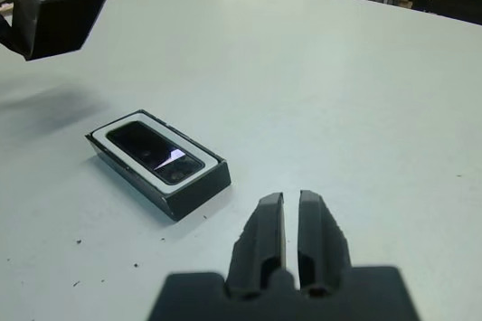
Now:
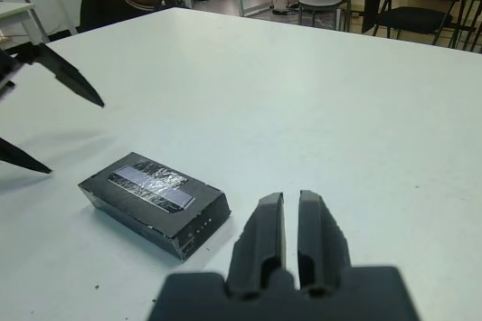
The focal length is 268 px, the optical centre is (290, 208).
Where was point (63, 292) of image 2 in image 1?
[48, 243]
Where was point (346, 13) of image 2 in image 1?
out of view
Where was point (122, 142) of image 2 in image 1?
[137, 98]
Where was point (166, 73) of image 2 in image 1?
[195, 34]
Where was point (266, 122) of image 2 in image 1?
[291, 92]
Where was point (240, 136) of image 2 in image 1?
[260, 103]
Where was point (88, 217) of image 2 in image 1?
[88, 169]
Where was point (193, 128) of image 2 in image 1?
[213, 91]
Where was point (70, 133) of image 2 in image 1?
[88, 84]
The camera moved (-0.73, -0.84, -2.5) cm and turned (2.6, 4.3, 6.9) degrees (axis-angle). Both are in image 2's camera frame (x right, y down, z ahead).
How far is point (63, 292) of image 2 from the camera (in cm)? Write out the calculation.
In image 1: (48, 243)
Lens distortion: small
Corrected for the turn = (48, 243) rotated by (-2.6, -4.3, -6.9) degrees = (14, 291)
Disparity in x = 14 - 63 = -49 px
Pixels from centre = 14 - 290 = -276 px
Depth = (focal length * move right - pixels from centre * move ahead) / disparity = (268 * (-0.73) - (-276) * (-2.5)) / (-49) = (-195.64 - 690) / (-49) = -885.64 / (-49) = 18.1 cm
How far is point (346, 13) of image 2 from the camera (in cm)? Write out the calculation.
In image 1: out of view, so can't triangulate
Depth: about 212.5 cm
